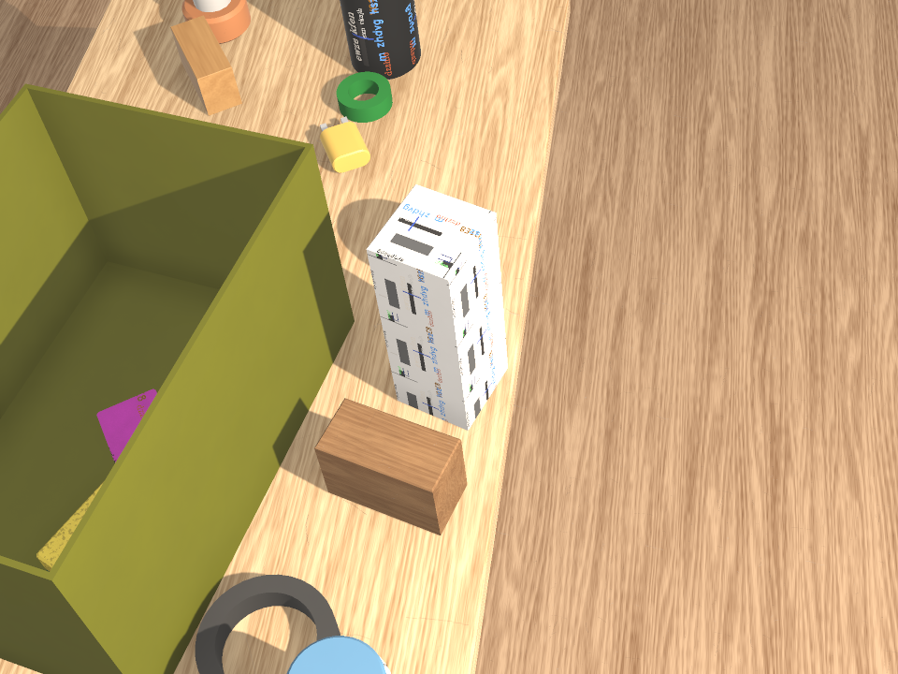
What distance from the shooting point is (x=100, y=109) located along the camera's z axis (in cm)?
99.7

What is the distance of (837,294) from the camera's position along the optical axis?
197.1cm

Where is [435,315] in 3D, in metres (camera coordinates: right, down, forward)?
(-0.010, -0.016, 0.925)

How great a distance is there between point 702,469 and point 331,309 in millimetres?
904

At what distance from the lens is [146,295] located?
115.3 centimetres

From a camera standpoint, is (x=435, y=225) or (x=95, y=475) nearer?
(x=435, y=225)

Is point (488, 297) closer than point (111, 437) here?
Yes

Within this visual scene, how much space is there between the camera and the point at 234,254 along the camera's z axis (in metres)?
1.093

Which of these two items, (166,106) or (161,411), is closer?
(161,411)

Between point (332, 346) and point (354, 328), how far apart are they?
40 millimetres

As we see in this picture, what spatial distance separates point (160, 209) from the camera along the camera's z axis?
3.540 feet

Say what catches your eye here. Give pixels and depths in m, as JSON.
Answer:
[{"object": "block", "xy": [206, 65], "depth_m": 1.270}, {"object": "box", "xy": [441, 303], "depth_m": 0.908}]

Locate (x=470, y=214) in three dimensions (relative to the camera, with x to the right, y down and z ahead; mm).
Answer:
(16, -90, 915)

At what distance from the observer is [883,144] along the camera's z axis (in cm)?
215.7

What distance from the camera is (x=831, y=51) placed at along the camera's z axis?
231.0 centimetres

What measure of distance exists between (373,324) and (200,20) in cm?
42.9

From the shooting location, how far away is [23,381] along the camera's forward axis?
110.1 centimetres

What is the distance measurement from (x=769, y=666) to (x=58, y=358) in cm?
100.4
